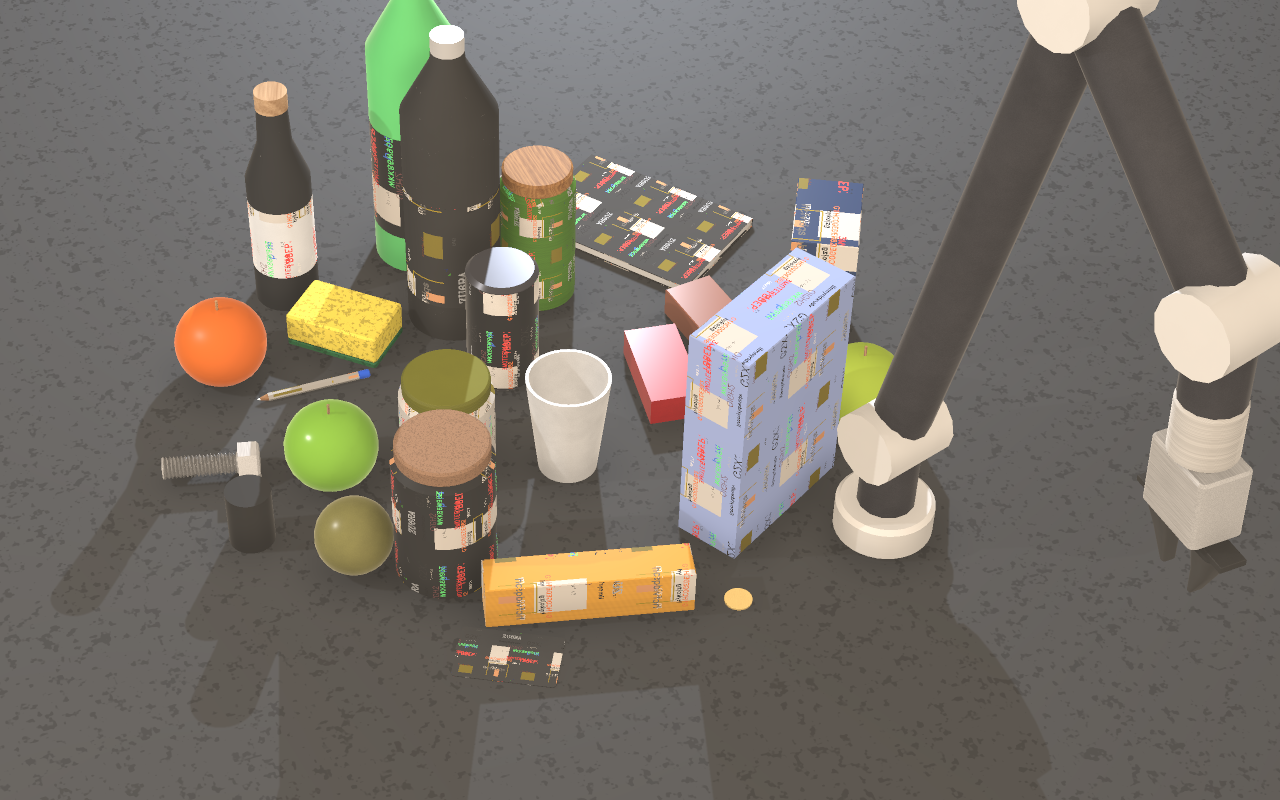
the ball near (354, 535) depth from viewpoint (feet) = 6
real distance the sponge near (344, 323) to the ball near (354, 535) (feet) = 1
the sponge near (344, 323) depth estimate (feet) = 7
the box near (764, 400) z distance from camera (feet) = 6
sensor-to-can near (503, 313) distance (feet) = 7
viewer distance to the spot at (173, 462) (feet) = 7
